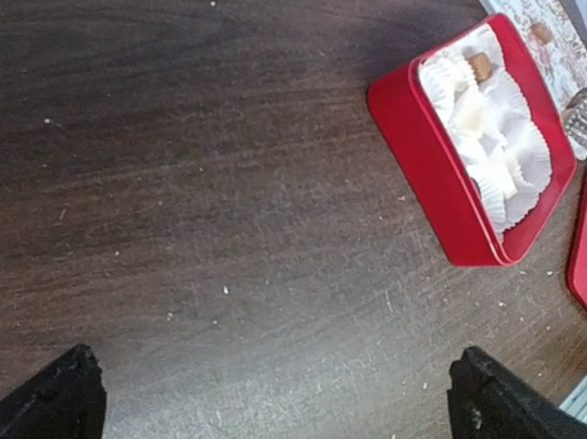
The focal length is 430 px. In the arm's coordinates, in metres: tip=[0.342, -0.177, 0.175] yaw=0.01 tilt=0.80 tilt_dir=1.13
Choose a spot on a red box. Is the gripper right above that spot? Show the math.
Red box: pixel (406, 118)
Where the gripper would land: (165, 312)
Error right in the picture ≈ 0.160 m
Error up in the picture ≈ 0.136 m
Picture right, in the arm's axes = (cos(yaw), sin(yaw)) = (cos(0.01), sin(0.01)) = (1.000, 0.010)
Picture up, in the arm's axes = (-sin(yaw), cos(yaw)) = (-0.010, 1.000)
Move = error right × picture right + error up × picture up = 0.160 × (1.000, 0.010) + 0.136 × (-0.010, 1.000) = (0.159, 0.138) m
Goal = tip + move = (0.342, -0.177) + (0.159, 0.138) = (0.501, -0.039) m
Length of the move = √(0.159² + 0.138²) = 0.211 m
Lined up (within 0.02 m)? 0.211 ≥ 0.02, so no
